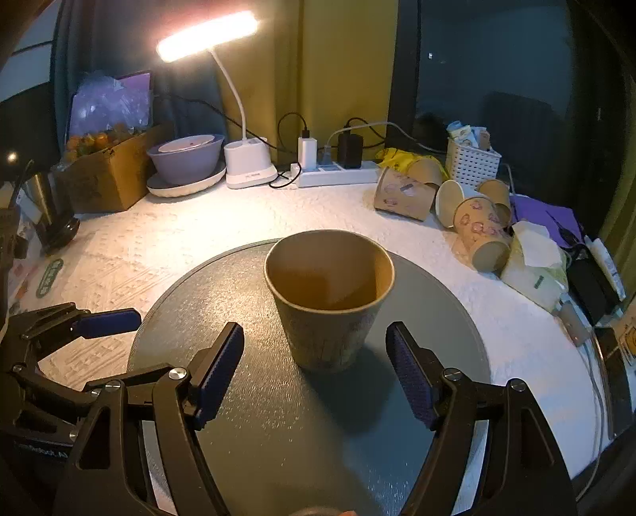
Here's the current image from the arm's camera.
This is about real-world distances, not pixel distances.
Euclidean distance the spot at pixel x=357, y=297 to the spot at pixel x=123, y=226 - 15.8 inches.
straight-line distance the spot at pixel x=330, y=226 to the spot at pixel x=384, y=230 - 3.0 inches.
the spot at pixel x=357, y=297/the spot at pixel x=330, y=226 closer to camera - The spot at pixel x=357, y=297.
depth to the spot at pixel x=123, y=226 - 12.9 inches.
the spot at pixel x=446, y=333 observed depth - 7.5 inches.
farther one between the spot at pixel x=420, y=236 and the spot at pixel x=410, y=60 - The spot at pixel x=410, y=60.
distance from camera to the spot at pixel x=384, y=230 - 13.1 inches.
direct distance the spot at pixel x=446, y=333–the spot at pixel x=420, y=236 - 6.5 inches.
